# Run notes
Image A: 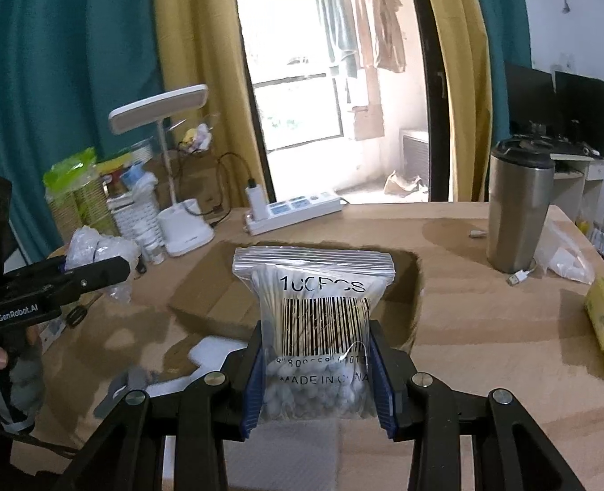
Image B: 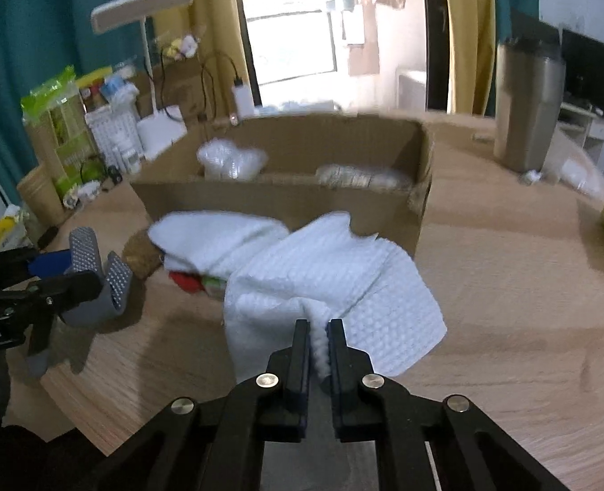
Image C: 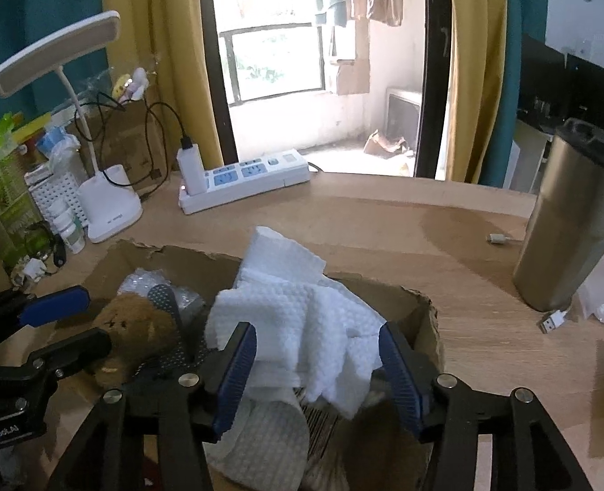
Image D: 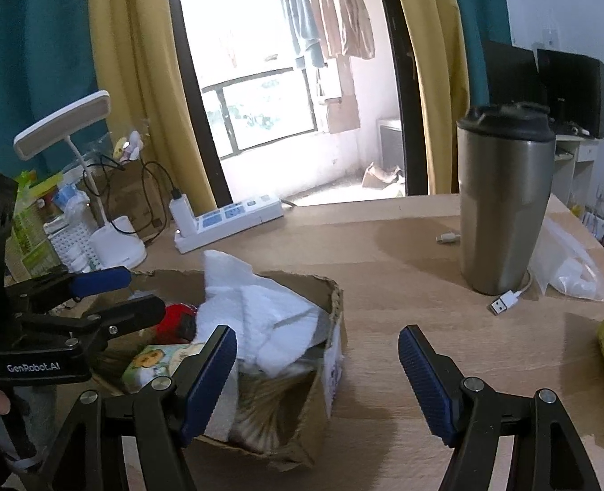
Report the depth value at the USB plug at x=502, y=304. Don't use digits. twenty centimetres
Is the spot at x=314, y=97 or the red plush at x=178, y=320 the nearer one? the red plush at x=178, y=320
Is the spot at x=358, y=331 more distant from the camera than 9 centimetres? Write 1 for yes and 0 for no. 1
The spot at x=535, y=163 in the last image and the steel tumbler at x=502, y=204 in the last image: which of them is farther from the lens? the steel tumbler at x=502, y=204 in the last image
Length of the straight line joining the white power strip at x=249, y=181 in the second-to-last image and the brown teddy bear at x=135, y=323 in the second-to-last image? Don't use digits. twenty-five centimetres
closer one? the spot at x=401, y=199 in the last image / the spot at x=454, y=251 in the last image the spot at x=454, y=251 in the last image
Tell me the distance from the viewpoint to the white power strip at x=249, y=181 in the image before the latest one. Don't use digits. thirty-six centimetres
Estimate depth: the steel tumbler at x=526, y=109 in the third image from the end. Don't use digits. twenty centimetres
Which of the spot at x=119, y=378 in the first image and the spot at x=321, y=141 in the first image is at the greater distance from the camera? the spot at x=321, y=141 in the first image
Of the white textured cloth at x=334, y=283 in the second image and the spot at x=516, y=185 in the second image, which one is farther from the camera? the spot at x=516, y=185 in the second image
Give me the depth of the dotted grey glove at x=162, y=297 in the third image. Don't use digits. nineteen centimetres
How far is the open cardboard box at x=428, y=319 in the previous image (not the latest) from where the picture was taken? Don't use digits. thirteen centimetres
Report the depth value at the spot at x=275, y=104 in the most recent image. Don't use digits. two hundred ten centimetres
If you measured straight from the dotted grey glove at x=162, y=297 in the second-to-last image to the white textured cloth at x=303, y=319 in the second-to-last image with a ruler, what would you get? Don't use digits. eleven centimetres
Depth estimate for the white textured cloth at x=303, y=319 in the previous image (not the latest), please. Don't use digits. fifteen centimetres
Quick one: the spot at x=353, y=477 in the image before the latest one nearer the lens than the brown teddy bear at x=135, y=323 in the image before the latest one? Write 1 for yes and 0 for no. 1
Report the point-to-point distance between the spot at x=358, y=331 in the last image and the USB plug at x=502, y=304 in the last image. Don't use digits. fourteen centimetres
